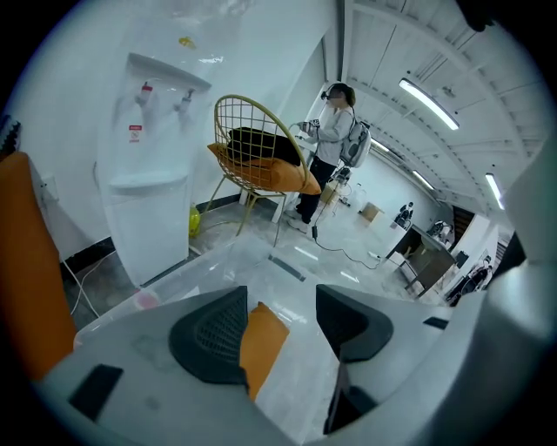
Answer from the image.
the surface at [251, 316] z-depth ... 41.7 centimeters
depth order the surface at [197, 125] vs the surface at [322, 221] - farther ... the surface at [322, 221]
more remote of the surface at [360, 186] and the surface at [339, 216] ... the surface at [360, 186]
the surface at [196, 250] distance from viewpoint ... 64.2 centimeters
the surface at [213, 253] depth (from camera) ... 36.9 centimeters
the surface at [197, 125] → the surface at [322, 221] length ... 192.9 centimeters
